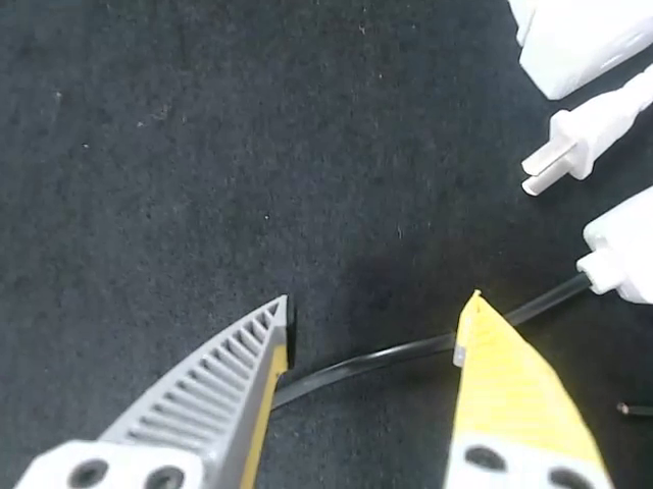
In camera coordinates, the spot at pixel (607,16) has a depth of 0.132 m.
Between the spot at pixel (162,451) and the spot at pixel (208,24), the one lying at greater depth is the spot at pixel (208,24).
The camera is separated from the spot at pixel (351,130) by 0.163 m.
The spot at pixel (336,178) appears at a camera distance of 0.162 m.
